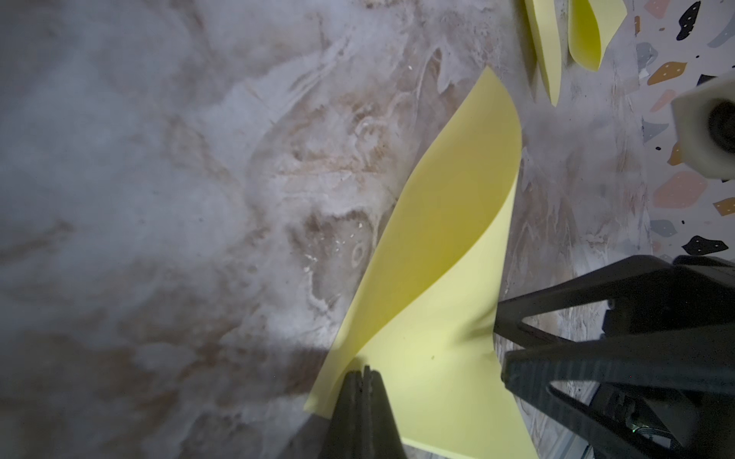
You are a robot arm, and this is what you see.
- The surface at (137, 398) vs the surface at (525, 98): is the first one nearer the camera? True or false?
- True
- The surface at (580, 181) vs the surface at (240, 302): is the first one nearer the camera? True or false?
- False
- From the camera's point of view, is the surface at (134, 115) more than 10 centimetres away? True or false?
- False
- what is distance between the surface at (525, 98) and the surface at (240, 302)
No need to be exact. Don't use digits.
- Twenty-one centimetres
